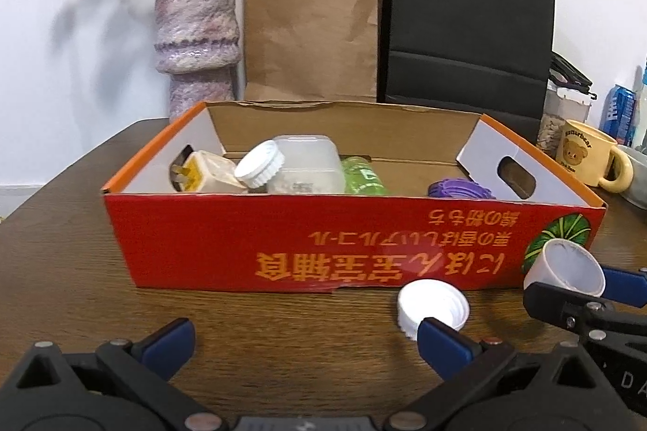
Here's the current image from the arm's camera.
Someone sees this photo reflected in a mirror. Which half, left or right, should they look at to find the part of the black paper bag at (466,20)? Return JSON. -> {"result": "left"}
If a vertical crop line were drawn between the white ribbed plastic cap at (261,164) and the green bottle at (362,180), which side, right or left, should you keep to retain the white ribbed plastic cap at (261,164)? Return JSON. -> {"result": "left"}
With the origin at the green bottle at (362,180) and x increasing to the left in the image, is the white ribbed plastic cap at (261,164)'s x coordinate positive or negative? Return JSON. -> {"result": "positive"}
